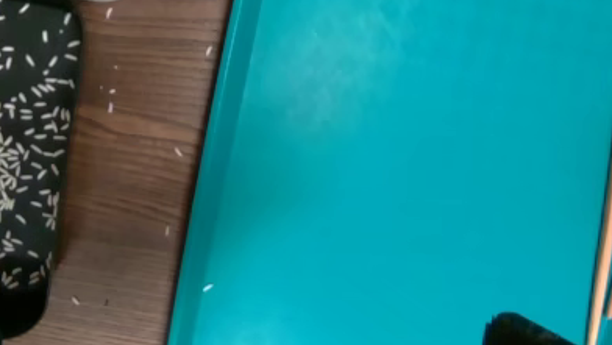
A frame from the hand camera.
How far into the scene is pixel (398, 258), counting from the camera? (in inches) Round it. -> 13 inches
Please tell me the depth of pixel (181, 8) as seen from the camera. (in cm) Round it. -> 28 centimetres
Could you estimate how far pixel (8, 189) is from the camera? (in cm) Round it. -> 27 centimetres
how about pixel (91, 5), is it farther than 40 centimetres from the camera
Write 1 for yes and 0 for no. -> 0
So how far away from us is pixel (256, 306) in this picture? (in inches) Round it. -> 12 inches
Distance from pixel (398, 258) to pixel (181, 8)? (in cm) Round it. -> 20 centimetres
